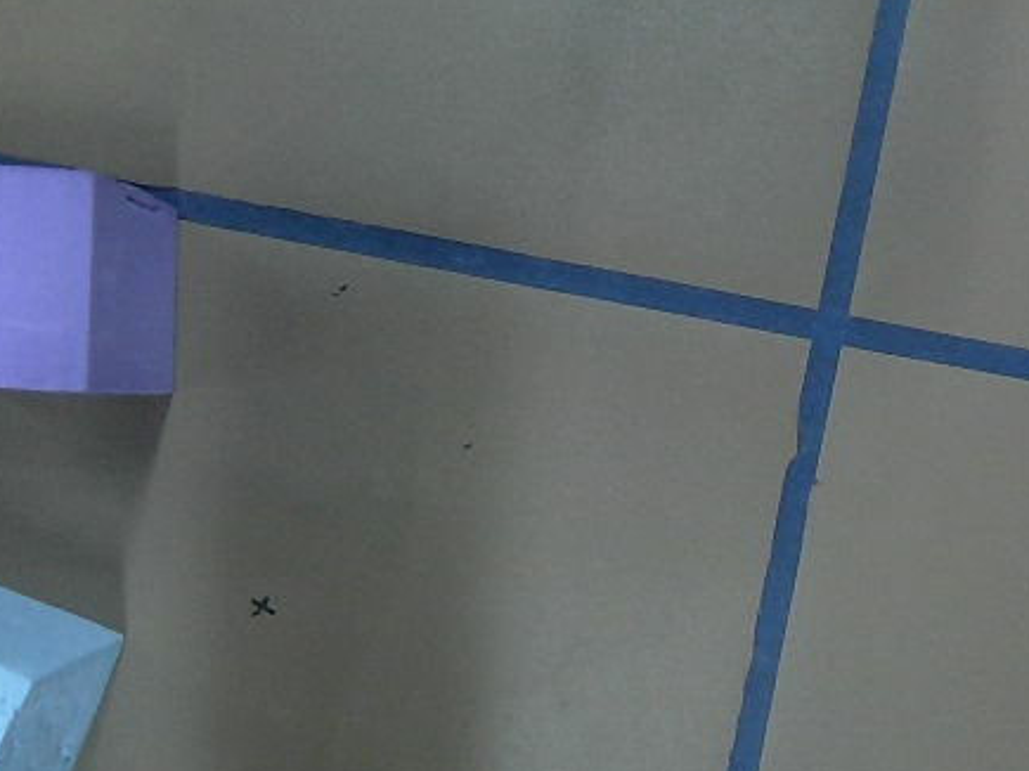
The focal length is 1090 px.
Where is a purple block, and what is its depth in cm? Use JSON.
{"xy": [20, 277], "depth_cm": 29.4}
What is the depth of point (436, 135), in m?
0.358
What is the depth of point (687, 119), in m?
0.360
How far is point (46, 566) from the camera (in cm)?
35.9
